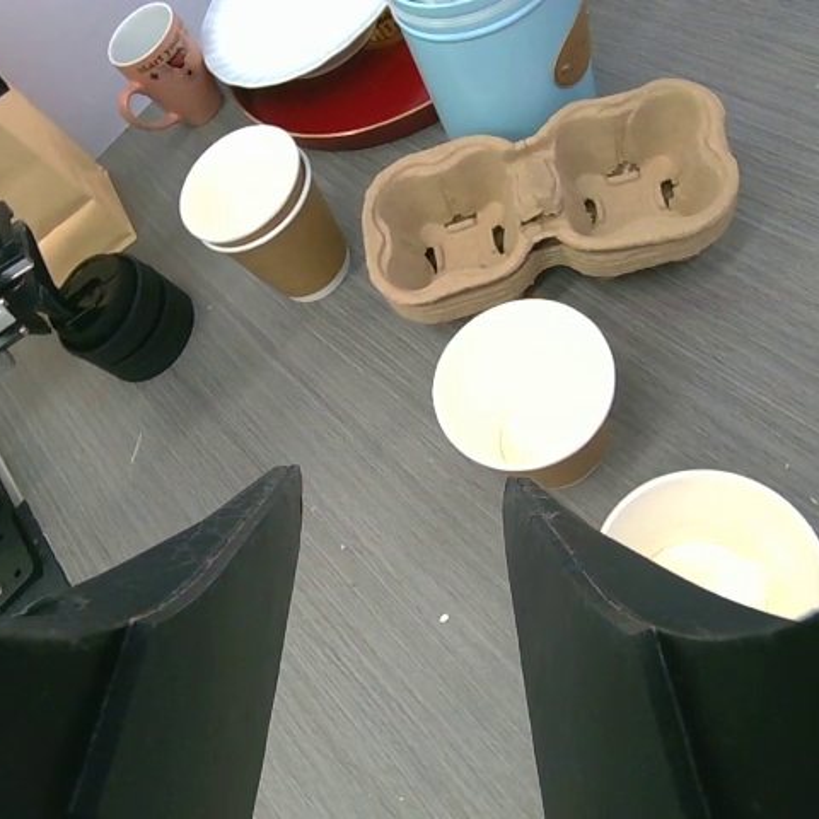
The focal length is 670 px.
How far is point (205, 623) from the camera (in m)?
0.082
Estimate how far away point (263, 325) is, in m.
0.515
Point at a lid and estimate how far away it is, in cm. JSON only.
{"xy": [236, 186], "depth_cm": 42.8}
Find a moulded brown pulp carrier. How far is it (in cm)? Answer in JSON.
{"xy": [623, 186], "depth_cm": 40.9}
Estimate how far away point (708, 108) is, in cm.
36.3
